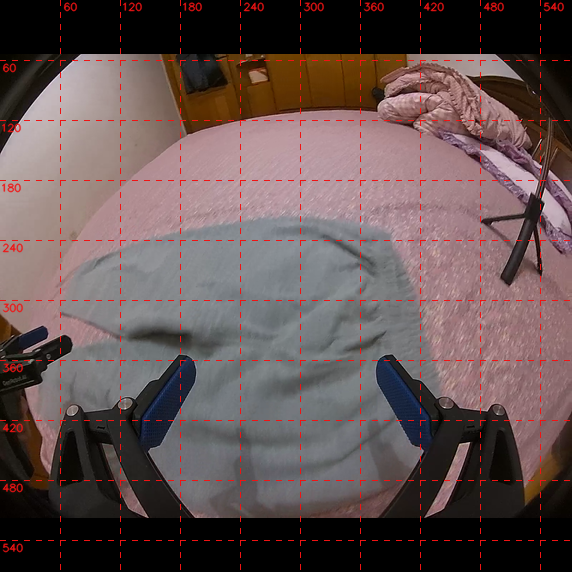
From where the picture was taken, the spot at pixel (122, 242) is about 0.353 meters away.
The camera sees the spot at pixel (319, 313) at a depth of 0.209 meters.
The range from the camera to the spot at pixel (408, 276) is 0.220 meters.
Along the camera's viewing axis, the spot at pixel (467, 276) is 0.209 meters out.
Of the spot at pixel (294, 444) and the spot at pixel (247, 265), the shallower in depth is the spot at pixel (294, 444).
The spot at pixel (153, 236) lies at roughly 0.338 meters from the camera.
